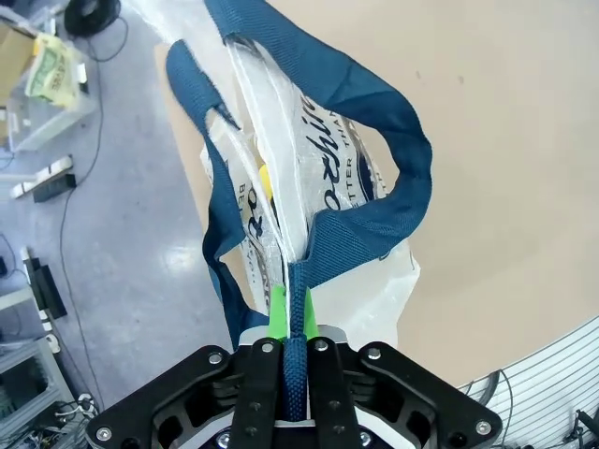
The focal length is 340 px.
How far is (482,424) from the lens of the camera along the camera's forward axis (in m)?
0.070

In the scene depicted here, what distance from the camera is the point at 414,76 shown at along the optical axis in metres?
0.370

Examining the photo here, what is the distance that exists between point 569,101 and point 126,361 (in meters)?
1.922

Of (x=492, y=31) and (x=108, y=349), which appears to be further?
(x=108, y=349)

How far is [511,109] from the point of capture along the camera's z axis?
0.362 m

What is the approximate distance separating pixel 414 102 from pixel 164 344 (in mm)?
1507

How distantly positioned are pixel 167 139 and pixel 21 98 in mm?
942

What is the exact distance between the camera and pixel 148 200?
1376 mm

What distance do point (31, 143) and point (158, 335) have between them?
47.43 inches

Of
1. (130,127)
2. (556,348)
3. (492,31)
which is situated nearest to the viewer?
(492,31)

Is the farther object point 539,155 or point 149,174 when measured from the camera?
point 149,174

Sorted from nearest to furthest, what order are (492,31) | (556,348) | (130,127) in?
(492,31) → (556,348) → (130,127)

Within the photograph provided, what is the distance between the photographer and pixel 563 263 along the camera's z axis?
0.378 meters

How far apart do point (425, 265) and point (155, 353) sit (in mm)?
1480

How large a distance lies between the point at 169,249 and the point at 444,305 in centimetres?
124.1

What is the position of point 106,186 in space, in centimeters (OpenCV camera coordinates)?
(-89.3, -19.8, 138.9)

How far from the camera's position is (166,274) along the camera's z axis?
141.1 cm

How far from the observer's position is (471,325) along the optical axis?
0.401 m

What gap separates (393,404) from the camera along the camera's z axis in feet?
0.309

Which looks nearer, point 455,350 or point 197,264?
point 455,350

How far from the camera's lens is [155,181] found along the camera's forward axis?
1.362m

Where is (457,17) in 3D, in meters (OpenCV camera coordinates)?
(0.209, -0.281, 0.353)

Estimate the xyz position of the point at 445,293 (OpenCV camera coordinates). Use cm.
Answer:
(18.6, 8.1, 39.8)
